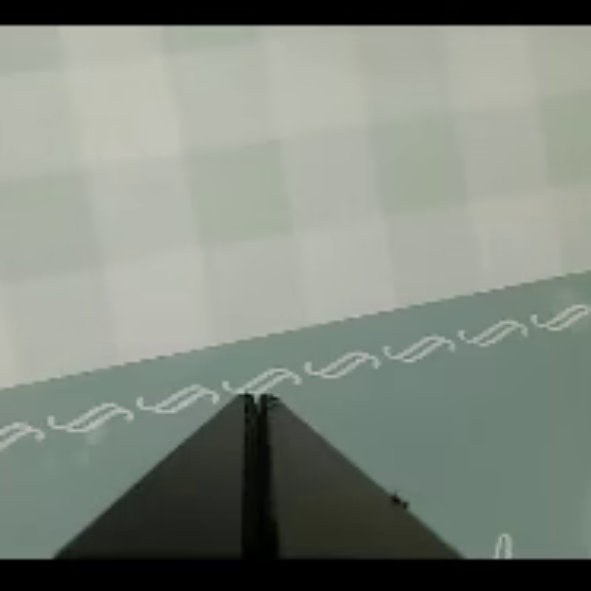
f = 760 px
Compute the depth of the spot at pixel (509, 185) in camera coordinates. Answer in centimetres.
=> Estimated at 33.6cm.
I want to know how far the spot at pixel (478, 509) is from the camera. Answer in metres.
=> It's roughly 0.336m from the lens.
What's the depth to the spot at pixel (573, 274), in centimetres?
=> 34.4cm or so.
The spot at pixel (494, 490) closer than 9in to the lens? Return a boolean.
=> False
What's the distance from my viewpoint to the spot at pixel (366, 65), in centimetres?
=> 31.9cm from the camera.
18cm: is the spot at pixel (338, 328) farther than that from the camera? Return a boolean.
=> True
